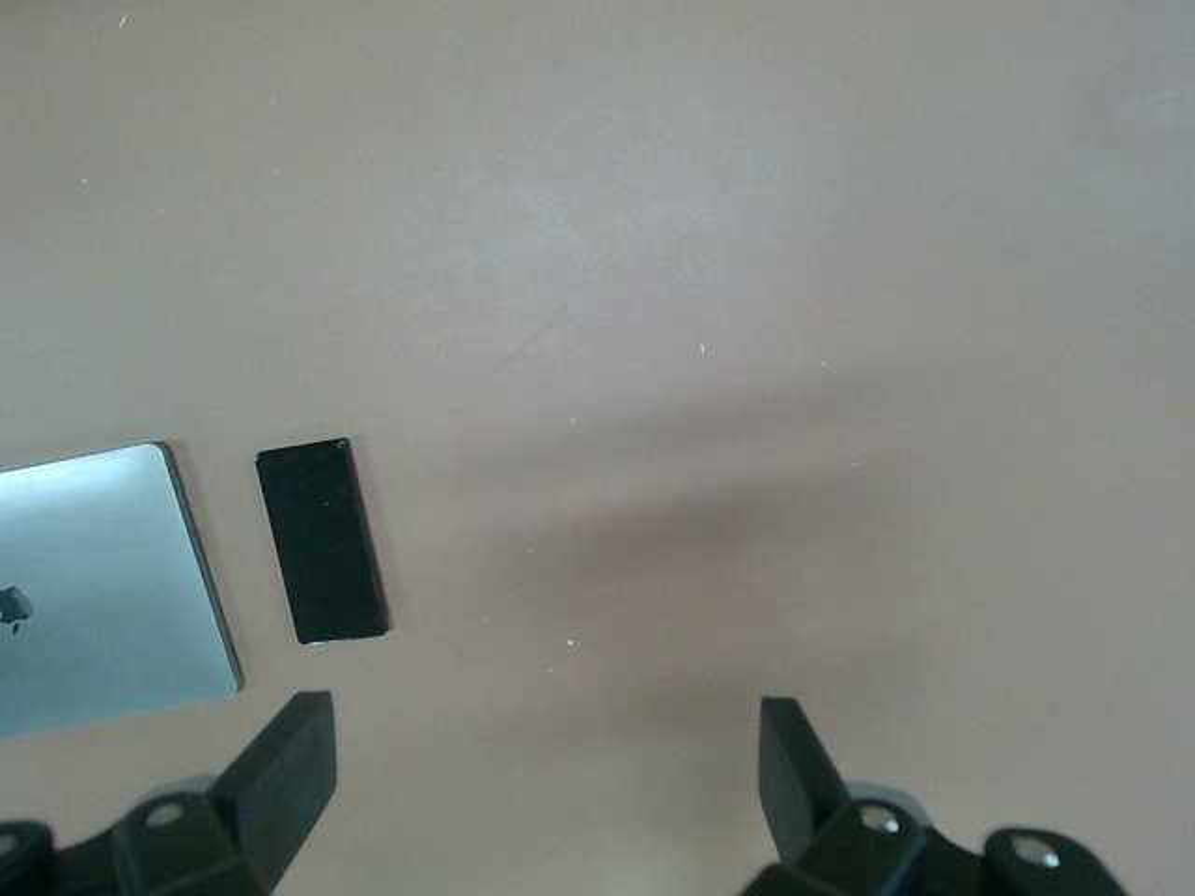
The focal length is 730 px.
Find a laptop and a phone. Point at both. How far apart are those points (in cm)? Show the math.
Laptop: at (114, 630), depth ≈ 57.3 cm
Phone: at (309, 480), depth ≈ 54.8 cm
Offset across the image ≈ 20.6 cm
Depth offset = 57.3 − 54.8 = 2.5 cm
Total distance = √(offset across the image² + depth offset²) = √(20.6² + 2.5²) = 20.8 cm
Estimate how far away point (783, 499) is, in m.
0.549
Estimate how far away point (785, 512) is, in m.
0.551
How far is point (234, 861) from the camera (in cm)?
10.0
